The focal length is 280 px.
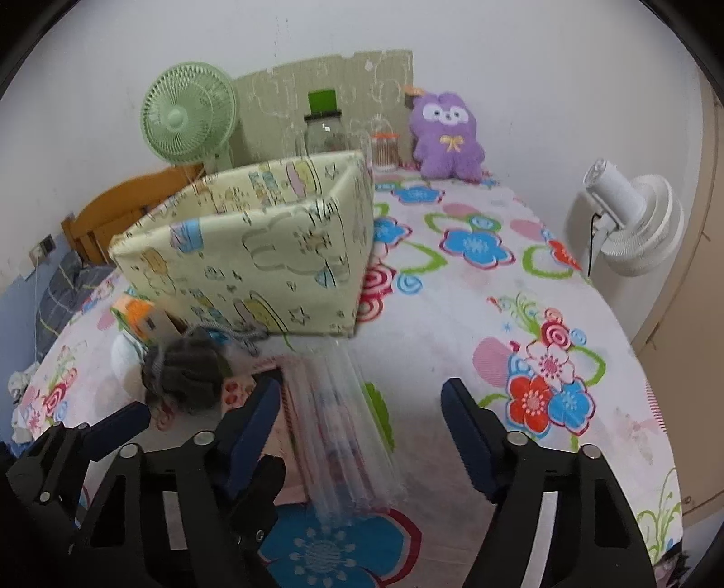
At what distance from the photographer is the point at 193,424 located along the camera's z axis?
14.9 centimetres

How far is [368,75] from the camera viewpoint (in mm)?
446

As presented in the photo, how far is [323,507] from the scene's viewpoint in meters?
0.110

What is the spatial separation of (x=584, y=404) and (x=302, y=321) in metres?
0.197

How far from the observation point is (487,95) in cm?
43.4

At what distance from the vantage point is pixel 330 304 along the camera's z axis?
0.171 metres

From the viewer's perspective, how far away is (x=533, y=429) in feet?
0.413

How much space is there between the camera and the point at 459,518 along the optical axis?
0.099 m

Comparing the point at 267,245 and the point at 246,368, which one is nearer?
the point at 267,245

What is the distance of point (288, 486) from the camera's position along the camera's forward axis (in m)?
0.117

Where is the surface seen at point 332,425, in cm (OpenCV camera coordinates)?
(-1.5, 6.4, 14.4)

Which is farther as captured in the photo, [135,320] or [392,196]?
[392,196]

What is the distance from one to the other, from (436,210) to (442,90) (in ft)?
1.202

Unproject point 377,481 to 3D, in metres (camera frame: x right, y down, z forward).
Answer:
(0.009, 0.085, 0.120)

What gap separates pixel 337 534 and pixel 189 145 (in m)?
0.576

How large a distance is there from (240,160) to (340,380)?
67.5cm

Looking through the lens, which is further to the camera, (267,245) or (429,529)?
(267,245)

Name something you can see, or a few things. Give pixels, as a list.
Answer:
- clear plastic-wrapped pack (348, 429)
